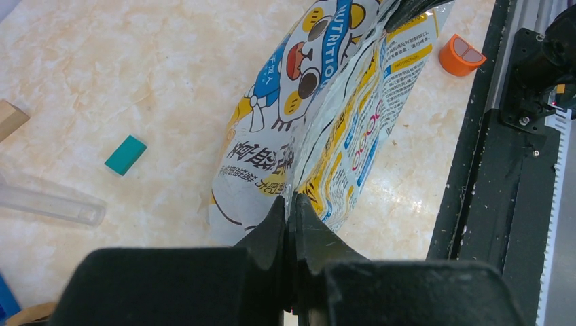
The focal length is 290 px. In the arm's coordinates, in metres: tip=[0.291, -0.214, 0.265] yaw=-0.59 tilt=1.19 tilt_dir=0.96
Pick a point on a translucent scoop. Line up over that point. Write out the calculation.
Translucent scoop: pixel (22, 200)
Where the gripper would land: (292, 201)
Gap right in the image ≈ -0.334 m
Gap up in the image ≈ 0.042 m
Image right, in the arm's axes = (cos(yaw), sin(yaw)) = (cos(-0.59), sin(-0.59)) = (0.831, -0.556)
Image up, in the arm's axes = (-sin(yaw), cos(yaw)) = (0.556, 0.831)
Move = gap right × image right + gap up × image up = -0.334 × (0.831, -0.556) + 0.042 × (0.556, 0.831) = (-0.254, 0.221) m
New position = tip + move = (0.291, -0.214) + (-0.254, 0.221) = (0.037, 0.007) m
Length of the move = √((-0.254)² + 0.221²) = 0.337 m
Lined up before moving (within 0.02 m)? 0.337 ≥ 0.02, so no
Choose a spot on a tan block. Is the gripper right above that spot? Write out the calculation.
Tan block: pixel (13, 117)
Where the gripper would land: (292, 201)
Gap right in the image ≈ -0.357 m
Gap up in the image ≈ 0.146 m
Image right, in the arm's axes = (cos(yaw), sin(yaw)) = (cos(-0.59), sin(-0.59)) = (0.831, -0.556)
Image up, in the arm's axes = (-sin(yaw), cos(yaw)) = (0.556, 0.831)
Move = gap right × image right + gap up × image up = -0.357 × (0.831, -0.556) + 0.146 × (0.556, 0.831) = (-0.215, 0.320) m
New position = tip + move = (0.291, -0.214) + (-0.215, 0.320) = (0.076, 0.106) m
Length of the move = √((-0.215)² + 0.320²) = 0.386 m
Lined up (within 0.02 m)? 0.386 ≥ 0.02, so no
